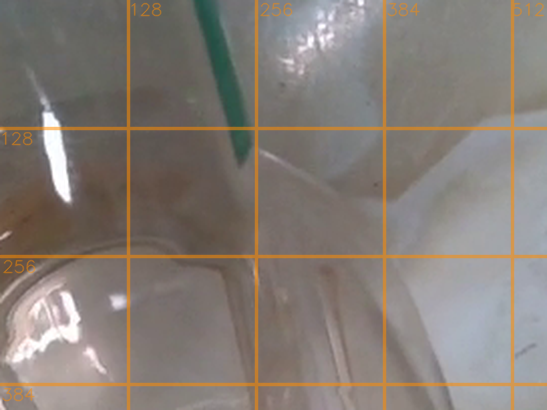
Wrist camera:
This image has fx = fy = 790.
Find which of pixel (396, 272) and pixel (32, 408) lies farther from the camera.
pixel (396, 272)

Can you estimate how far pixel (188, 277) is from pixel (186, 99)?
approx. 2.3 cm

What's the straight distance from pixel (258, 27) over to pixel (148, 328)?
approx. 4.1 cm

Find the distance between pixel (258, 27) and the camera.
approx. 9.8 cm

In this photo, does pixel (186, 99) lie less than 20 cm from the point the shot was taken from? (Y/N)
Y

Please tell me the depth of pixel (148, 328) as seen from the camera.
approx. 10.3 cm

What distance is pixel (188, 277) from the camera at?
approx. 10.3 cm

